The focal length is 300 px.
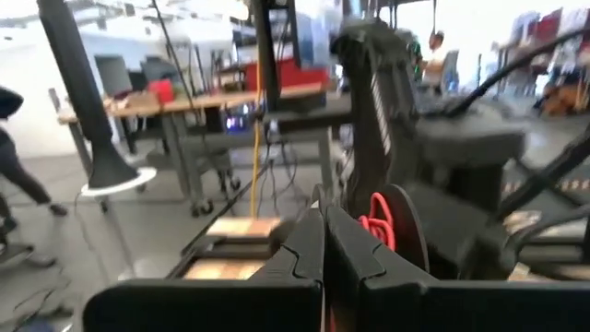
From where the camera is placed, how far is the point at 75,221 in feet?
9.26

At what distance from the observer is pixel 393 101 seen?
0.31 metres

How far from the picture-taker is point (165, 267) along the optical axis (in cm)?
191.2

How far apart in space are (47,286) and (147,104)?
4.588 ft

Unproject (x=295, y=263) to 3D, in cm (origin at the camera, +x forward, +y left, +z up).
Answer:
(6.3, 0.0, -2.0)

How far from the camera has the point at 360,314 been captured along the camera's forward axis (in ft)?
0.20

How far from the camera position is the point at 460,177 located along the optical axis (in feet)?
0.64

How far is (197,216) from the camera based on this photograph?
8.518 ft

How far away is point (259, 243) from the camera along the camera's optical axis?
25.77 inches

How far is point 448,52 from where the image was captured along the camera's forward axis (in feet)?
14.70

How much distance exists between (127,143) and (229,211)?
5.218ft

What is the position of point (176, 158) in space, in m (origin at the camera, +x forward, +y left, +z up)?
(2.472, 1.003, 0.089)

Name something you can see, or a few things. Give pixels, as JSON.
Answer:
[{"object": "red cord", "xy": [378, 224]}]

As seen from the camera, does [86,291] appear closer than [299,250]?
No

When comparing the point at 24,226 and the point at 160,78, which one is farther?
the point at 160,78

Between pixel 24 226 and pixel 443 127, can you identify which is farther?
pixel 24 226

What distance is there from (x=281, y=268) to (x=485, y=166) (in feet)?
0.59

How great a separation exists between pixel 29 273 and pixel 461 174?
110.29 inches
